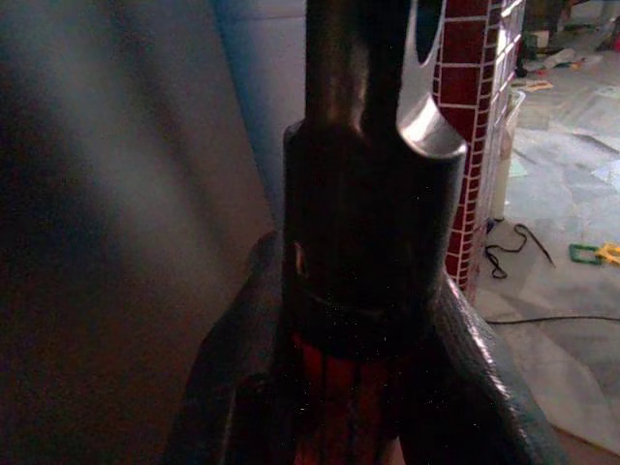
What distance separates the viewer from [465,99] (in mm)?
490

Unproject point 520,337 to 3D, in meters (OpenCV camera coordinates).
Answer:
(0.466, 0.234, 0.879)

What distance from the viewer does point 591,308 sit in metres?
0.908

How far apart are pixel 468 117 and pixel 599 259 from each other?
78.0 cm

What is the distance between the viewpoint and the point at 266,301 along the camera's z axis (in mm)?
67

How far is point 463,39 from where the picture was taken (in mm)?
453

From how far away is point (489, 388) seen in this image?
2.18 inches

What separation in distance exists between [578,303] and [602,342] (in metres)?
0.105

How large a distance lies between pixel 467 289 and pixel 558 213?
0.683 m

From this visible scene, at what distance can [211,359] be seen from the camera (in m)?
0.060

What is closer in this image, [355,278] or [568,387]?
[355,278]

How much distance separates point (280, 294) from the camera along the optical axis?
0.224 feet

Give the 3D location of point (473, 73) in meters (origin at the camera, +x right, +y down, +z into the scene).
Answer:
(0.192, -0.191, 0.469)

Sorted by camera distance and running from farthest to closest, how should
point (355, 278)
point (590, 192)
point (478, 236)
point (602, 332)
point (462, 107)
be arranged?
1. point (590, 192)
2. point (602, 332)
3. point (478, 236)
4. point (462, 107)
5. point (355, 278)

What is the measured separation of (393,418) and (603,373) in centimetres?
95.7

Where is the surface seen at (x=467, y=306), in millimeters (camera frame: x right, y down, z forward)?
(26, 12, 66)

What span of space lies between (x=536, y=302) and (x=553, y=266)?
143mm

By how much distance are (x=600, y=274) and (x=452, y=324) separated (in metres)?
1.155

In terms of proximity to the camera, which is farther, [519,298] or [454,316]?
[519,298]

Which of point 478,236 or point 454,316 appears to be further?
point 478,236

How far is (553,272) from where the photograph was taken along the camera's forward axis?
3.301 ft

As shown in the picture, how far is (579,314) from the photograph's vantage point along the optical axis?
2.957 ft

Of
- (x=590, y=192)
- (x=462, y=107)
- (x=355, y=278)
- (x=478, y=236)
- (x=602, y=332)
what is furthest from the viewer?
(x=590, y=192)
